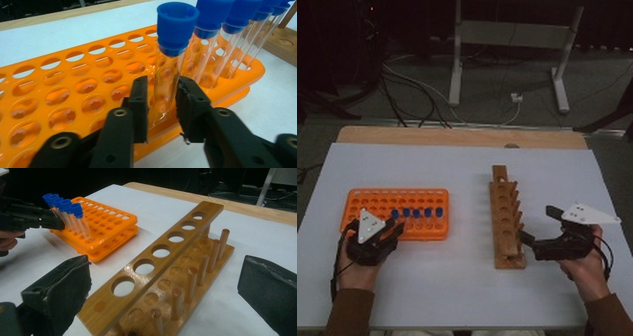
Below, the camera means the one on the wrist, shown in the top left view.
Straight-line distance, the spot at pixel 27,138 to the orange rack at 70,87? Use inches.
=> Roughly 2 in.
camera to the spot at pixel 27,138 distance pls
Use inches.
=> Somewhere near 4 in.
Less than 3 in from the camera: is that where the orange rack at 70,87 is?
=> No
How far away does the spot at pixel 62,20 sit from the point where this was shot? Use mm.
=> The depth is 307 mm.
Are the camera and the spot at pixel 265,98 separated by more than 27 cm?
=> No
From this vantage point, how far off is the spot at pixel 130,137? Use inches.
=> 2 in, roughly.
